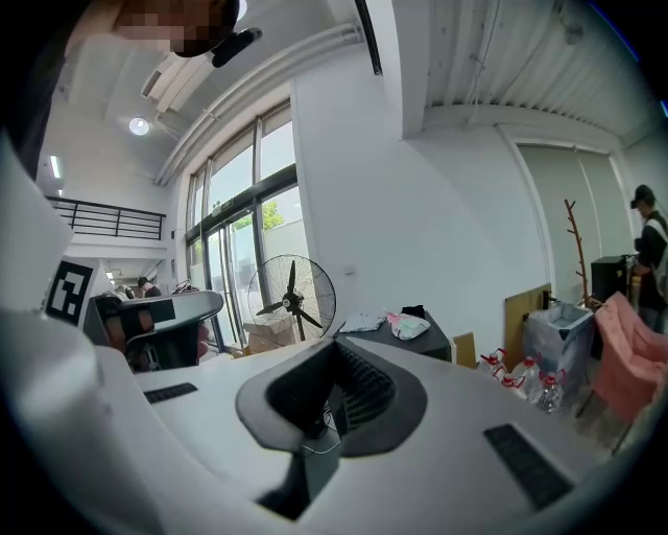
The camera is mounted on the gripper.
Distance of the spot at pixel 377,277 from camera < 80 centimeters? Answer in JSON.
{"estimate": false}
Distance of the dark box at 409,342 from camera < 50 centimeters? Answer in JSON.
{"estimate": false}
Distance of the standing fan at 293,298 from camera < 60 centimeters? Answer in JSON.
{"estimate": false}
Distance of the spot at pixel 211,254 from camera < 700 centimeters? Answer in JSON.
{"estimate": true}
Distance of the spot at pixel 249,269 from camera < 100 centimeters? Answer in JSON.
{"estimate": false}
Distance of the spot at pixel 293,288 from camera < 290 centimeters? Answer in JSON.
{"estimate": true}
